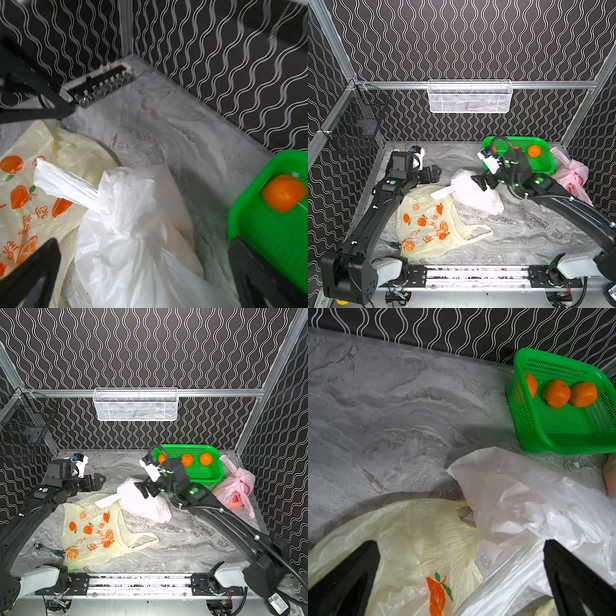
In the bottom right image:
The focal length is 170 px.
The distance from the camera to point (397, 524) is 26.3 centimeters.
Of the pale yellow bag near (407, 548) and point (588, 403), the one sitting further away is point (588, 403).
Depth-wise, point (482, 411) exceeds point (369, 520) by 17.4 centimeters.
